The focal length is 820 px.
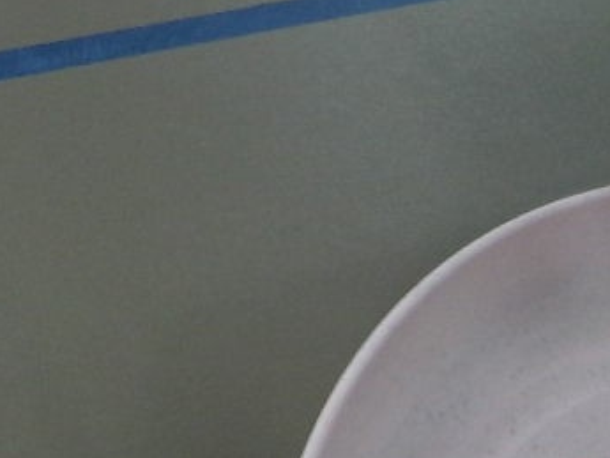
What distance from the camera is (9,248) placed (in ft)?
0.682

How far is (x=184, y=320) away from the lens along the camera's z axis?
20.9 cm

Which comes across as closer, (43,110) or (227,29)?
(43,110)

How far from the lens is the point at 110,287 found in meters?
0.209

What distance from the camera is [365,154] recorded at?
24.3cm

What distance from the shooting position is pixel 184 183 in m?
0.227

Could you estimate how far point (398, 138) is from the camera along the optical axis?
0.248 meters

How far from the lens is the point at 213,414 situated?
0.199 metres

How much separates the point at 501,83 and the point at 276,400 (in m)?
0.126

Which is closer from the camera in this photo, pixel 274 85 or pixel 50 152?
pixel 50 152

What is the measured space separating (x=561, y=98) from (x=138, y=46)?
131 millimetres

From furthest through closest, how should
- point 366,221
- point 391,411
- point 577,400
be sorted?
point 366,221
point 577,400
point 391,411

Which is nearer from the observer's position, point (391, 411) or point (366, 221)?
point (391, 411)

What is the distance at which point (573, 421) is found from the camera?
0.684 ft

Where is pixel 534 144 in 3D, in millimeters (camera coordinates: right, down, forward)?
(68, -25, 257)

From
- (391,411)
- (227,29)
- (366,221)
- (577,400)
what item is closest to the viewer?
(391,411)

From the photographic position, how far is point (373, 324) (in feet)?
0.718

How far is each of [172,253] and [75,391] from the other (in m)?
0.045

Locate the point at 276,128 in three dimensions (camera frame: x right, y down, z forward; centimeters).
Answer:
(-0.8, -2.9, 24.1)

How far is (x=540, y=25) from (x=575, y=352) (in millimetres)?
118

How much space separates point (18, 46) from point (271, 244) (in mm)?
95

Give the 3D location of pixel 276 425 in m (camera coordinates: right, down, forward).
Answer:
(-0.007, 0.048, 0.201)

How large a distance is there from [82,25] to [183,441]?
12.8cm
